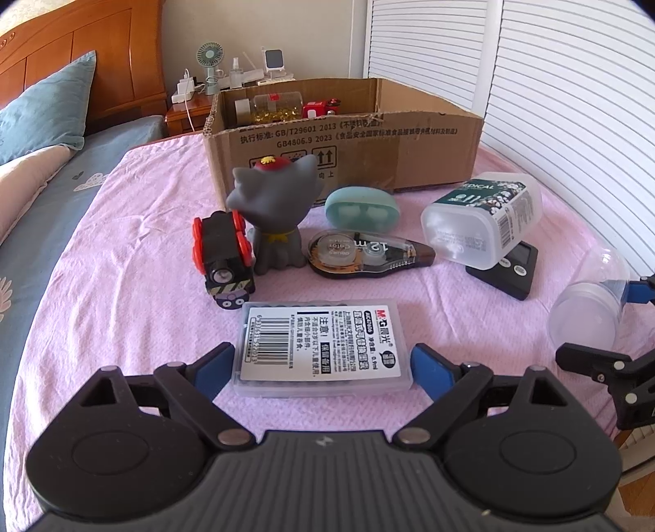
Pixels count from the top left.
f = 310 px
**Which of the black-and-red toy car or the white bottle at x=235, y=74 could the wrist camera touch with a longer straight move?
a) the white bottle
b) the black-and-red toy car**
a) the white bottle

**Would an on-camera flash light the white bottle at x=235, y=74 more strongly than the black-and-red toy car?
a) yes
b) no**
b) no

